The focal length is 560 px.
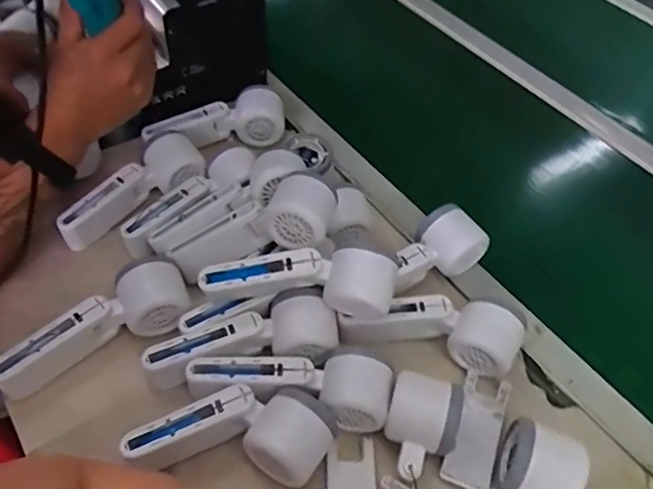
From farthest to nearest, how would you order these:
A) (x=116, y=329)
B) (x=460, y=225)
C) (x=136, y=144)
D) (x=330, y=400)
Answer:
(x=136, y=144), (x=460, y=225), (x=116, y=329), (x=330, y=400)

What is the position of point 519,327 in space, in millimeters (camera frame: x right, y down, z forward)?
(171, 74, 503)

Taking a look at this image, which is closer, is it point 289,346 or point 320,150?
point 289,346

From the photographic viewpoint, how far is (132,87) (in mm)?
506

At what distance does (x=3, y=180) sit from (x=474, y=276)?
1.459 ft

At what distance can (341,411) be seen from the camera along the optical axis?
0.450 m

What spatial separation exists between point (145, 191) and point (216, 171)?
77 mm

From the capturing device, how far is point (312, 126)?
28.11 inches

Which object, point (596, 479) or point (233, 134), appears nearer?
point (596, 479)

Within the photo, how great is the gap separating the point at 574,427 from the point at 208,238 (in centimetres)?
36.5

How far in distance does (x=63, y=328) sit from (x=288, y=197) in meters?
0.216

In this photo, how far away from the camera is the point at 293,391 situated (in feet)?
1.483

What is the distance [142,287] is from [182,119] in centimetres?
22.0

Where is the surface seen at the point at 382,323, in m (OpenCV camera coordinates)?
(0.050, 0.070, 0.502)

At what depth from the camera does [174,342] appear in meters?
0.469

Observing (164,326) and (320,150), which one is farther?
(320,150)

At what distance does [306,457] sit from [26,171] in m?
0.329

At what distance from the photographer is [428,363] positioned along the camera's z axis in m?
0.530

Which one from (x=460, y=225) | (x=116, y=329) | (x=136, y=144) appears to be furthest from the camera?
(x=136, y=144)

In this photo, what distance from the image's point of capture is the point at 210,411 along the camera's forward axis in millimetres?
433

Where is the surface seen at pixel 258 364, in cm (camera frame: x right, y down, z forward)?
(-5.6, 9.8, 46.2)

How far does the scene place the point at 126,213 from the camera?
56.9 cm

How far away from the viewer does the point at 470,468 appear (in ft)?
1.504
